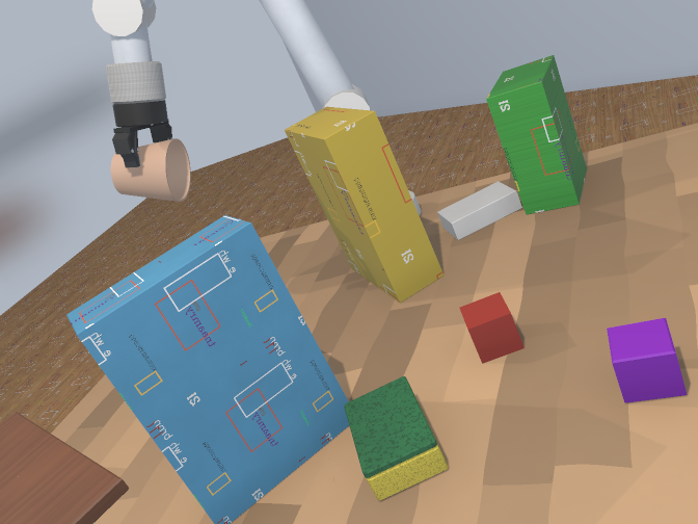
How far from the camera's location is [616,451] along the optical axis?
44.3cm

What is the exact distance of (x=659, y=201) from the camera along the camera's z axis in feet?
2.287

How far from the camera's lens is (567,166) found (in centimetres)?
74.3

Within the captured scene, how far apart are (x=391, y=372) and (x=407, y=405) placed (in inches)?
4.18

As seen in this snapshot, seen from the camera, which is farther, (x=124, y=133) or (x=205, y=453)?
(x=124, y=133)

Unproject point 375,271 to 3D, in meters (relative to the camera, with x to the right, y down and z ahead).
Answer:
(0.032, 0.012, 0.764)

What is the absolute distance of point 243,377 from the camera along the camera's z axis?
1.711ft

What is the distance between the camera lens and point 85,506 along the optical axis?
0.287m

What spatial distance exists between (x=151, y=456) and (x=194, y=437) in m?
0.206

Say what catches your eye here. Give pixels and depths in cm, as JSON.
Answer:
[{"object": "cup", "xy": [155, 173], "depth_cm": 85.8}, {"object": "block", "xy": [491, 328], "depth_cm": 56.8}, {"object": "sponge", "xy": [393, 439], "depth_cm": 49.7}, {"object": "box", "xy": [538, 135], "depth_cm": 73.5}]

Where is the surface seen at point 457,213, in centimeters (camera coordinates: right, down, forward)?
(14.0, -6.3, 82.1)

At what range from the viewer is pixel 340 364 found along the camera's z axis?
68.1 centimetres

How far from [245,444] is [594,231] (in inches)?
17.16

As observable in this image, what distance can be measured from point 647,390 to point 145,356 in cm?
37.2

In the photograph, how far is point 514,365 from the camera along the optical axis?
22.18 inches

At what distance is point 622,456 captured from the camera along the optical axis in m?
0.437

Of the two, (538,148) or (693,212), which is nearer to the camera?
(693,212)

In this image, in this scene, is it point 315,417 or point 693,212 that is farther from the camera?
point 693,212
